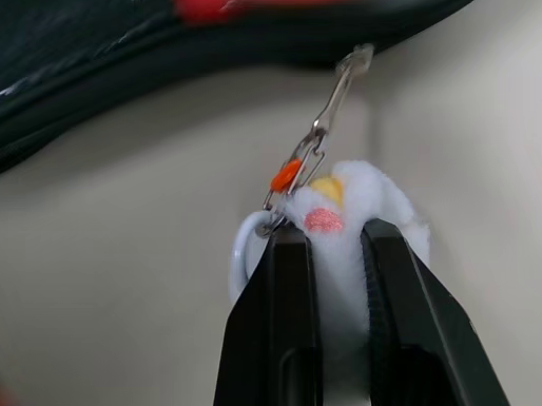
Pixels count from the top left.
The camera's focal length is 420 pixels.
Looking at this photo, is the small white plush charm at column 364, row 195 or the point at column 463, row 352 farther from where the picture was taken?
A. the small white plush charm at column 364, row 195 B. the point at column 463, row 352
A
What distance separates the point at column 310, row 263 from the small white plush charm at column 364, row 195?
2.0 cm
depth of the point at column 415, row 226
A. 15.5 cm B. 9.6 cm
B
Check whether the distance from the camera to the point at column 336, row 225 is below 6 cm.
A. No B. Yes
A
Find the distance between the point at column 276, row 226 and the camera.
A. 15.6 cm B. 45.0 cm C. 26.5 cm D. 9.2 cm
D
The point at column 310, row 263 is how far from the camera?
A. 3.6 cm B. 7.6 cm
B
